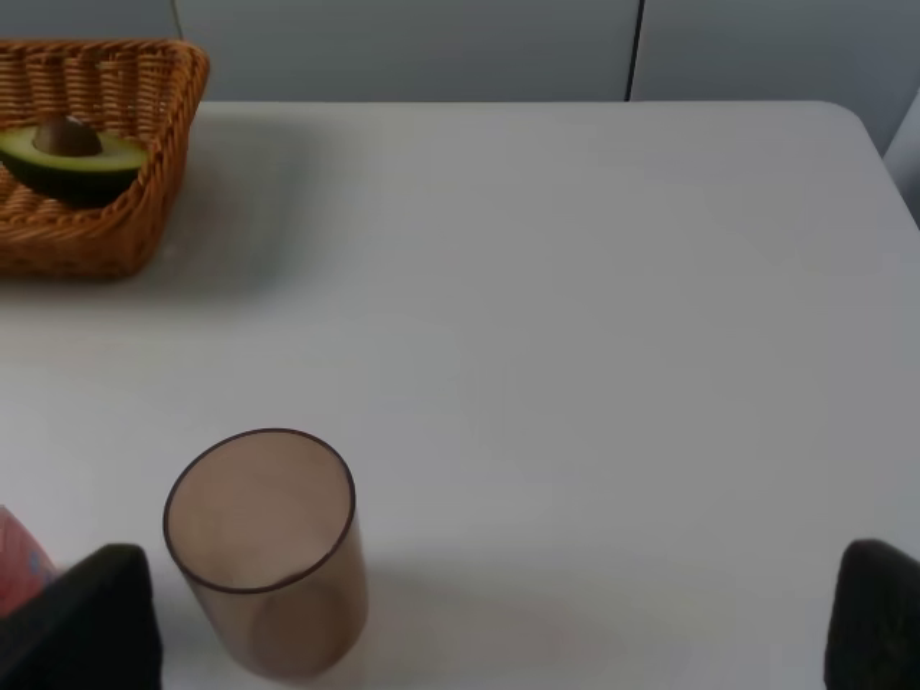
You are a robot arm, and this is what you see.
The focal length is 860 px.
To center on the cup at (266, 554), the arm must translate left.
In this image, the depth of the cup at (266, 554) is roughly 37.8 centimetres.
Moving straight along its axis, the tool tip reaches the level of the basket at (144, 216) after 38.1 centimetres.
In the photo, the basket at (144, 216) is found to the left of the gripper.
